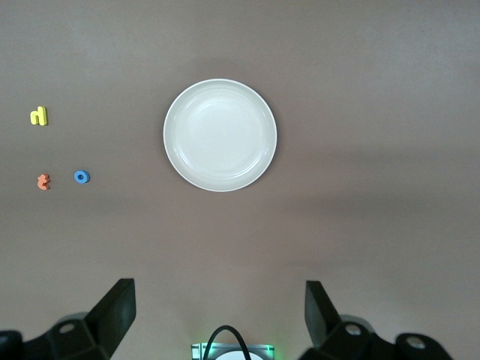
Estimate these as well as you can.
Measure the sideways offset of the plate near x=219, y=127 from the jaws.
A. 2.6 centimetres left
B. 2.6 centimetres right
A
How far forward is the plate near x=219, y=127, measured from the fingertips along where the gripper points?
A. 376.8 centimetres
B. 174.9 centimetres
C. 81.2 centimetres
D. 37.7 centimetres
D
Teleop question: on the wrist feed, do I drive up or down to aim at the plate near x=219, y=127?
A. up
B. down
A
